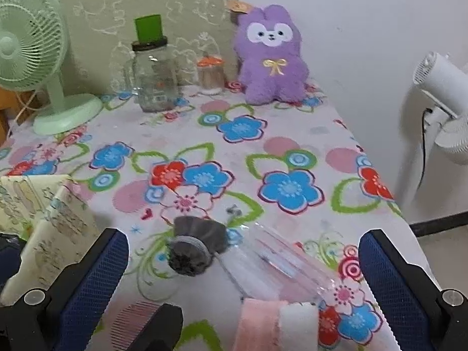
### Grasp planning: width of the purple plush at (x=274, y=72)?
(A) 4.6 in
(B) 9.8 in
A

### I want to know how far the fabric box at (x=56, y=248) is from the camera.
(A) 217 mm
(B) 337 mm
A

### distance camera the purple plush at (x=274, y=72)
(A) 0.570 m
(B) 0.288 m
A

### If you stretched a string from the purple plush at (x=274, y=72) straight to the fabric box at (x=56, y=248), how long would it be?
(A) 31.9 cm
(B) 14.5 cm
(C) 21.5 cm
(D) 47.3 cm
D

